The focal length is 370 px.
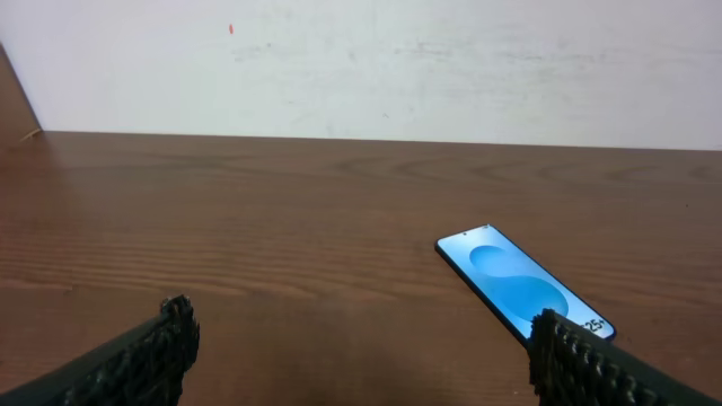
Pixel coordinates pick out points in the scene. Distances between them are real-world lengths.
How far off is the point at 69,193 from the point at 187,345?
1.557 feet

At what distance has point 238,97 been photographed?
1.897 feet

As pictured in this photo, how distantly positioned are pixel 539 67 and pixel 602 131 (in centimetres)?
16.4

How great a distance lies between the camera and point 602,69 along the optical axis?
0.548 meters

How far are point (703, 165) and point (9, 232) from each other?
3.030 ft

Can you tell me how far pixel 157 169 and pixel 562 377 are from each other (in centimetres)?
54.6

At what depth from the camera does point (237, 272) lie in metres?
0.341

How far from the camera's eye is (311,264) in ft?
1.158

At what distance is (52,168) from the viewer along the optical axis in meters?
0.503

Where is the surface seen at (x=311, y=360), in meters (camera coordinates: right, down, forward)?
(-0.038, 0.114, 0.266)

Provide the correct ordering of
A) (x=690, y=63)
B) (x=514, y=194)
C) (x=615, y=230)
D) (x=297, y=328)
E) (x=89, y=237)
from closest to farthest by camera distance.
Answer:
(x=297, y=328) → (x=89, y=237) → (x=615, y=230) → (x=514, y=194) → (x=690, y=63)

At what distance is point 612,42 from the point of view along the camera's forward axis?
52.8cm

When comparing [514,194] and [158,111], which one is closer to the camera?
[514,194]

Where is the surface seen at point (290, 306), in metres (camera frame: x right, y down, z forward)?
(-0.062, 0.086, 0.309)

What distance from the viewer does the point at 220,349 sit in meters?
0.272

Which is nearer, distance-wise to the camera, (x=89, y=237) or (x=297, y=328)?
(x=297, y=328)

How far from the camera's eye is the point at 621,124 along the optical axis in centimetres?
59.1

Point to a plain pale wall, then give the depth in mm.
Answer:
(451, 58), 543 mm
